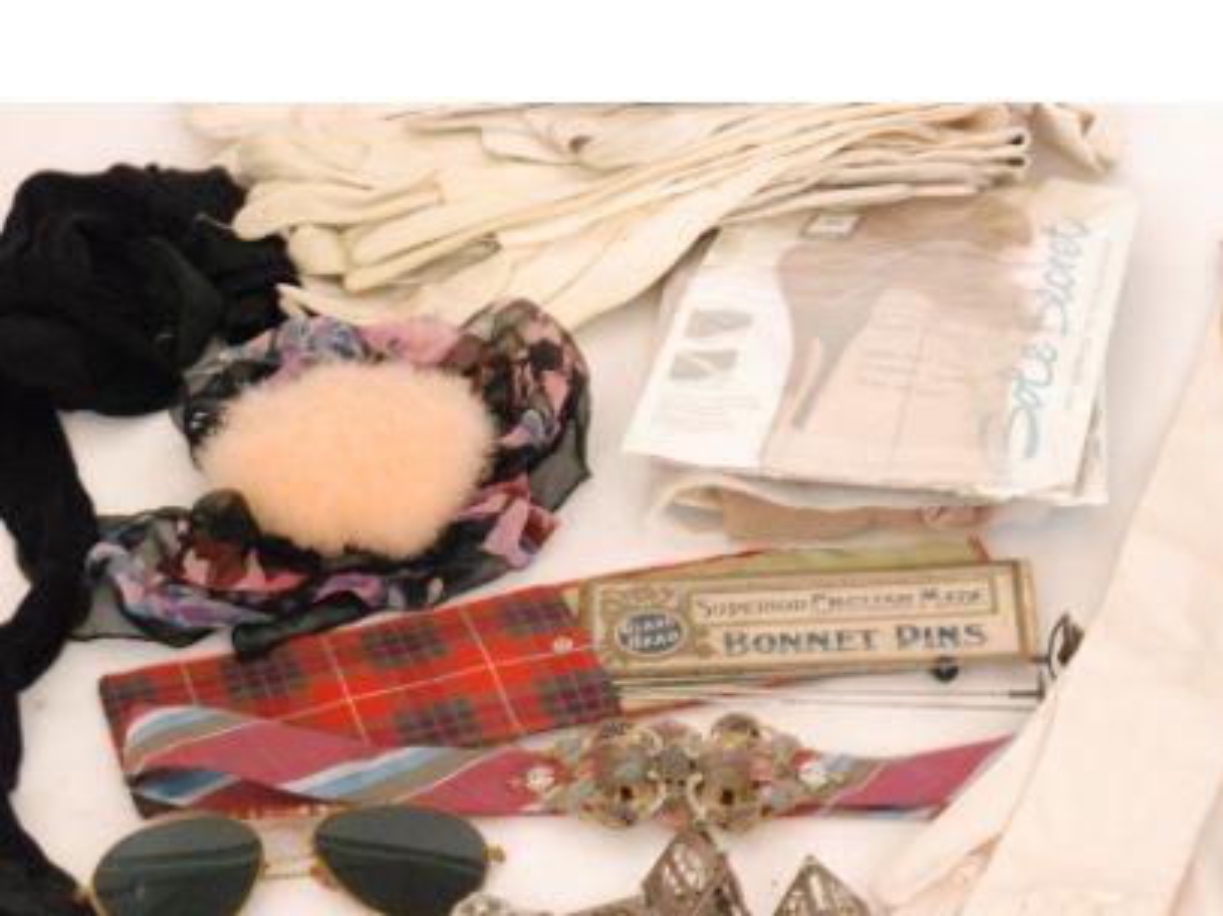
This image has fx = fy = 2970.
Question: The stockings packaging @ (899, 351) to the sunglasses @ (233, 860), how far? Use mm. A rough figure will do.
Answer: 316

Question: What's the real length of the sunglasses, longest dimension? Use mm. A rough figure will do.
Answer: 132

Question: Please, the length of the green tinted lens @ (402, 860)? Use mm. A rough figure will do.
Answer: 56

